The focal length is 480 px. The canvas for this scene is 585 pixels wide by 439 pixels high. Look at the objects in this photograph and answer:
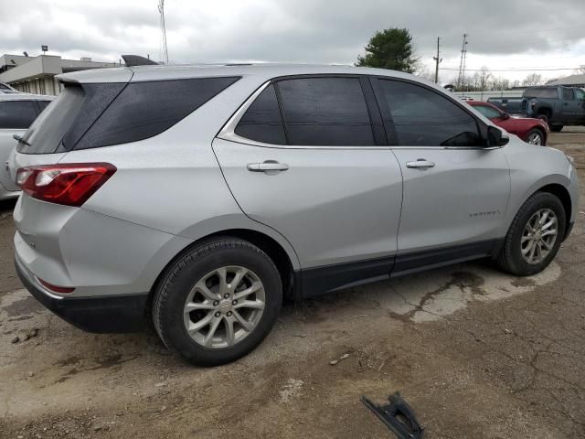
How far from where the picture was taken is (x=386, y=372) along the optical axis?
2822 mm

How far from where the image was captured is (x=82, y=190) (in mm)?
2350

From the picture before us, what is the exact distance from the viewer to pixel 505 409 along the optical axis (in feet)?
8.17

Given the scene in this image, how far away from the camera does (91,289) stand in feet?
8.06

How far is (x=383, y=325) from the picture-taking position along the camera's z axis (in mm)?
3404

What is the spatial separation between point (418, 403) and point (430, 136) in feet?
6.13

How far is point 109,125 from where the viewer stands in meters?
2.49

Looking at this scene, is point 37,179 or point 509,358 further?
point 509,358

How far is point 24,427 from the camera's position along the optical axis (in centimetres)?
237

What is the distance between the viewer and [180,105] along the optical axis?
105 inches

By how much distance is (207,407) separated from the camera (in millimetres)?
2518

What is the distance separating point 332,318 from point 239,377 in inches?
37.6

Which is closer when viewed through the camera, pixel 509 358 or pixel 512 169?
pixel 509 358

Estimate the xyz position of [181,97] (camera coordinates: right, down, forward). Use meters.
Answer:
(-0.62, -0.68, 2.69)

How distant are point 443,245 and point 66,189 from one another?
257cm

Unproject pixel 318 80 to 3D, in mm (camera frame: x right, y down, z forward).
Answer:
(169, -900, 3127)

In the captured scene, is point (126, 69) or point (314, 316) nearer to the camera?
point (126, 69)

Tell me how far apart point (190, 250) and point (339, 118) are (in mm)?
1292

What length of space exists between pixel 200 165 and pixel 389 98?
4.94 ft

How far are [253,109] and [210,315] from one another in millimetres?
1221

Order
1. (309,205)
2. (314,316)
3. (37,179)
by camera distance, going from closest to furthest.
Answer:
(37,179)
(309,205)
(314,316)

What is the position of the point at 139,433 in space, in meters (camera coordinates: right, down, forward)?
(-0.74, 1.03, 2.33)

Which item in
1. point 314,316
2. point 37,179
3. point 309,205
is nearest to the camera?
point 37,179
